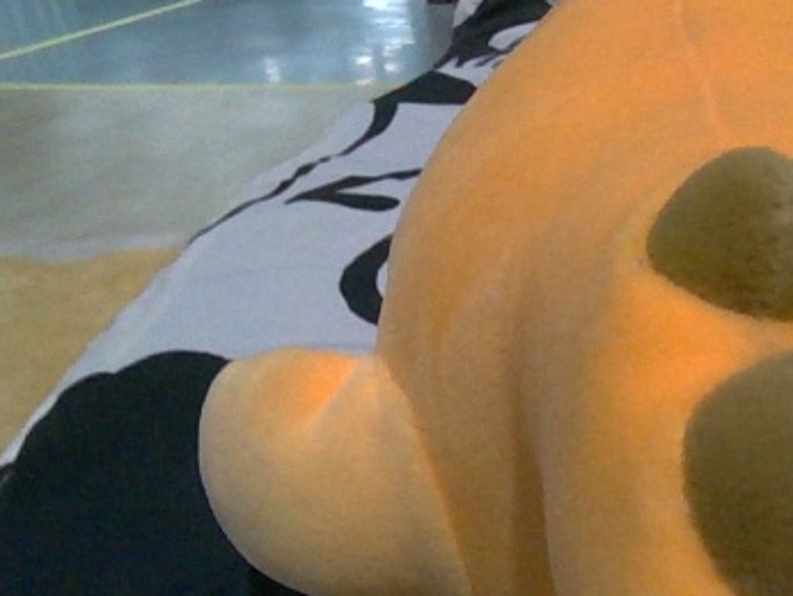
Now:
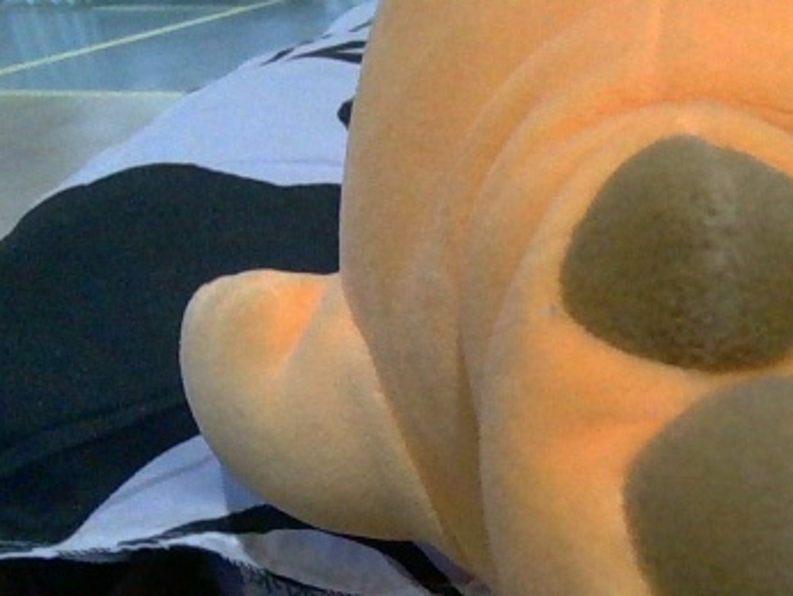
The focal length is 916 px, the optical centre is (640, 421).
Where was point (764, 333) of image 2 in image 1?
moved
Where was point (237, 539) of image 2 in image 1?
out of view
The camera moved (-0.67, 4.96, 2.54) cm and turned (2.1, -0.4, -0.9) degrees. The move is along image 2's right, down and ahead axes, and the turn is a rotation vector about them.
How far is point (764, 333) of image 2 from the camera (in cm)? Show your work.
Same point in image 1: it moved, so can't triangulate
Depth ≈ 6.1 cm
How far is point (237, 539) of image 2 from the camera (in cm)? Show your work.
Same point in image 1: out of view, so can't triangulate
Depth ≈ 16.9 cm
